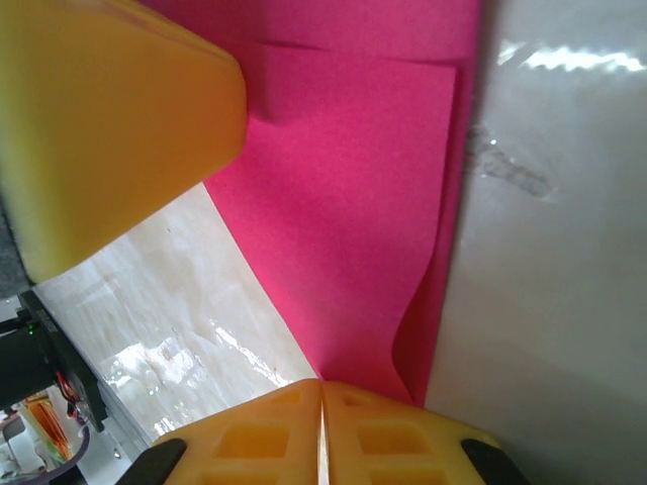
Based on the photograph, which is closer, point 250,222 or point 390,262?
point 390,262

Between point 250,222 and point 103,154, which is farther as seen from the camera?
point 250,222

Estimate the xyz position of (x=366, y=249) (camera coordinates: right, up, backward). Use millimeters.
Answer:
(7, 0, -68)

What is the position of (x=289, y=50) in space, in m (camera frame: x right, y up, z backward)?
(-0.005, 0.031, -0.063)

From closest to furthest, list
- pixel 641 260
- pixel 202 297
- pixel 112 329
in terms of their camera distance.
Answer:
pixel 641 260, pixel 202 297, pixel 112 329

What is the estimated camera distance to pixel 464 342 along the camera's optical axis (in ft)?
0.204

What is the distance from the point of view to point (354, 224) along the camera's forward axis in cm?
6.8

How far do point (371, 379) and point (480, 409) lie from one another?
2.2cm

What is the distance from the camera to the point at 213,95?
0.205 ft

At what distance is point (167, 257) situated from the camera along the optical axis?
0.432 ft

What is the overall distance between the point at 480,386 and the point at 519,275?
0.021m

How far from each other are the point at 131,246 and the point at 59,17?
0.123 m

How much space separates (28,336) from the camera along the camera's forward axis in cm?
35.0

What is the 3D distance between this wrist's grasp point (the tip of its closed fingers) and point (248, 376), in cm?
3.6

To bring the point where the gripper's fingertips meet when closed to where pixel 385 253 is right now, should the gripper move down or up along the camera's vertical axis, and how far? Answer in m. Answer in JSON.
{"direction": "up", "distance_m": 0.034}

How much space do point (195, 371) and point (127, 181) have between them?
115 mm

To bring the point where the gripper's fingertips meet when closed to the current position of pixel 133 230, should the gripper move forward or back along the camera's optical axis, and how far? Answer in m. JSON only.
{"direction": "forward", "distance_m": 0.052}

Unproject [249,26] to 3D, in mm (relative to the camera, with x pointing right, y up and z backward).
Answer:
(-13, 37, -67)

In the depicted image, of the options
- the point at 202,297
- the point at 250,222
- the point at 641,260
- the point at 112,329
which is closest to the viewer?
the point at 641,260

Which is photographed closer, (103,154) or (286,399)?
(103,154)

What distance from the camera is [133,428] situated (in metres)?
0.272

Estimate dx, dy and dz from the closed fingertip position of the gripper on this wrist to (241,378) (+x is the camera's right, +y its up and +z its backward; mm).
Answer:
(-26, -6, -30)

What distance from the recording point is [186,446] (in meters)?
0.062

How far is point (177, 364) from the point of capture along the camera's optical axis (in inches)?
6.37

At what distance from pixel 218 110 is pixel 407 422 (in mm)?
62

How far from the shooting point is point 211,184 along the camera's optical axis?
0.302 feet
